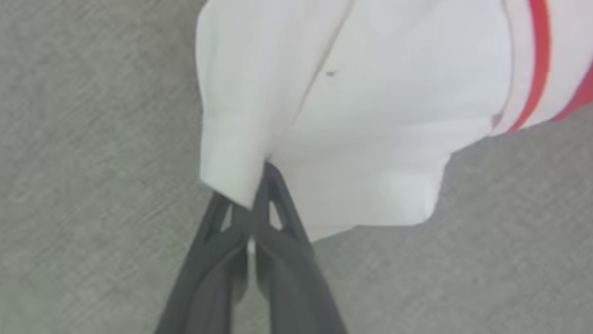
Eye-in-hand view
Question: how far the spot at pixel (x=31, y=236) from the spot at pixel (x=177, y=192)
a. 6.1 cm
b. 47.0 cm
c. 23.8 cm
d. 12.1 cm
Answer: a.

Question: Please tell me the depth of the spot at pixel (x=23, y=279) as seen from the camera.
a. 8.6 cm
b. 15.7 cm
c. 4.7 cm
d. 2.6 cm
Answer: b.

Question: Tell me the distance between the camera and the spot at pixel (x=61, y=5).
a. 29.7 cm
b. 7.1 cm
c. 14.5 cm
d. 3.4 cm
Answer: c.

